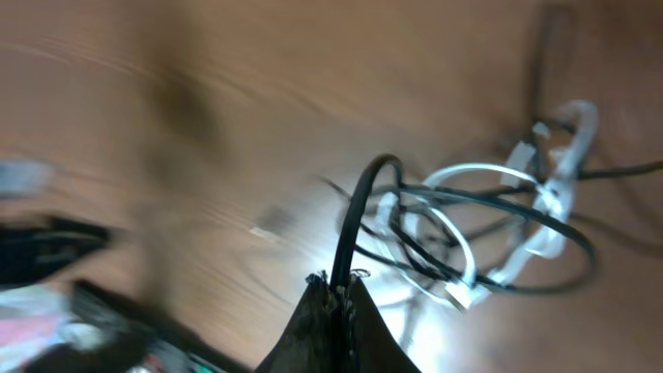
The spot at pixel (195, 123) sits 505 millimeters from the camera.
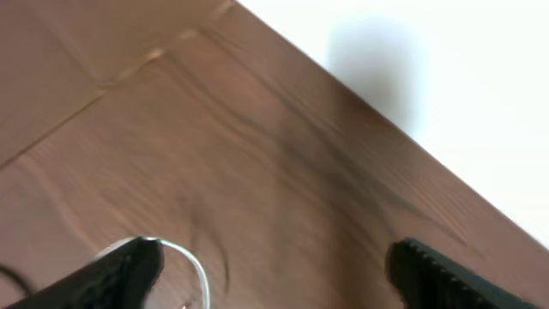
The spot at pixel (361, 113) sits 385 millimeters from the camera.
